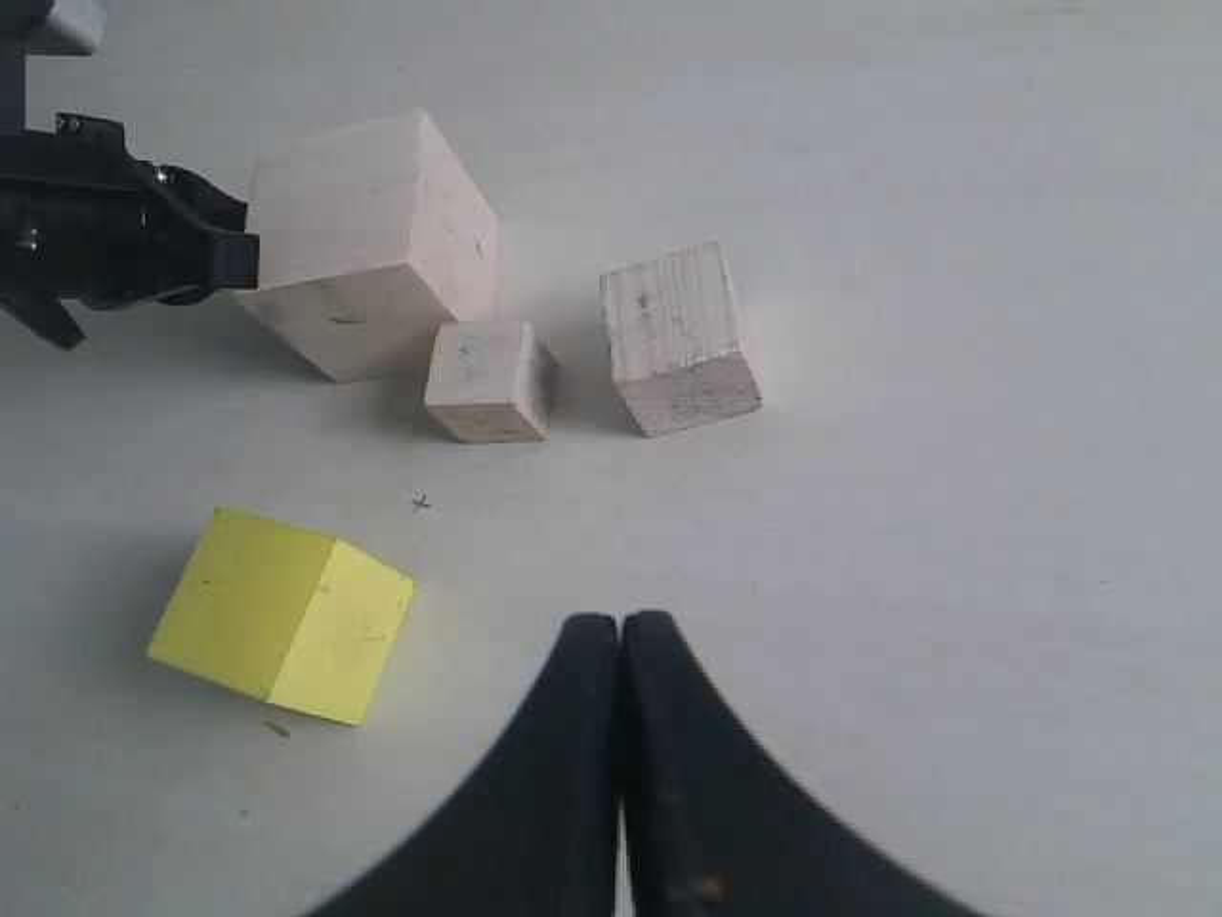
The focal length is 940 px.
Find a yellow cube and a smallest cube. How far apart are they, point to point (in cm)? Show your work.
Yellow cube: at (281, 616), depth ≈ 33.4 cm
Smallest cube: at (489, 392), depth ≈ 37.3 cm
Difference across the image ≈ 10.5 cm
Depth difference = 37.3 - 33.4 = 3.9 cm
Total distance = √(difference across the image² + depth difference²) = √(10.5² + 3.9²) = 11.2 cm
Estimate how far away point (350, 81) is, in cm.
54.5
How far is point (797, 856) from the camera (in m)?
0.067
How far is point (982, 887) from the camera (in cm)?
28.4
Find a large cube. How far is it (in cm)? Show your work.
Position in the image: (375, 228)
Opposite edges: (336, 132), (396, 373)
Apparent span = √((396 - 336)² + (373 - 132)²) = 248 px
True span ≈ 10.8 cm
Depth = focal length × true span / apparent span = 940 × 10.8 / 248 = 40.9 cm
